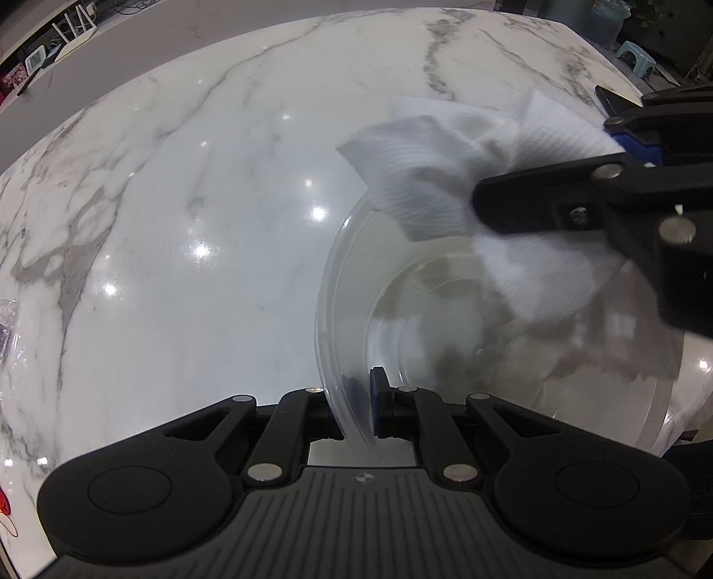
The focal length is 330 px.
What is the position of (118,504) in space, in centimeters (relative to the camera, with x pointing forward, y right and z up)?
(4.0, -4.6, -3.9)

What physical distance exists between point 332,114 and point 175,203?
14.0cm

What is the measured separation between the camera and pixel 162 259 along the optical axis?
0.194 metres

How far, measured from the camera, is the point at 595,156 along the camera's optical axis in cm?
6.5

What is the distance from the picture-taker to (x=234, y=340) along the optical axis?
0.178 metres

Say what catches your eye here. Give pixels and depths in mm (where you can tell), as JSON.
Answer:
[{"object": "clear bowl", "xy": [352, 285]}, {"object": "glossy marble table", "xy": [201, 201], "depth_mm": 209}]

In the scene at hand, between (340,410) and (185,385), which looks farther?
(185,385)

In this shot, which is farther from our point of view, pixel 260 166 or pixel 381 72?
pixel 381 72

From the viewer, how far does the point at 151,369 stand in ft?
0.557

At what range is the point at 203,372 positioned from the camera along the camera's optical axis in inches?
6.73

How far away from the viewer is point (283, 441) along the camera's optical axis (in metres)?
0.071

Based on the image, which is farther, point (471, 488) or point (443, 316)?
point (443, 316)

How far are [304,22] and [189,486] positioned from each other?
461 mm

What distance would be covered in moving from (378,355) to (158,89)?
1.193ft

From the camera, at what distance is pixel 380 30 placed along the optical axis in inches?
11.74

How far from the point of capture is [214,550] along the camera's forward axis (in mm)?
37

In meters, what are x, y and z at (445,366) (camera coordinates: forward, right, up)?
(0.174, 0.045, -0.038)

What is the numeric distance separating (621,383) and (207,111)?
1.302 feet
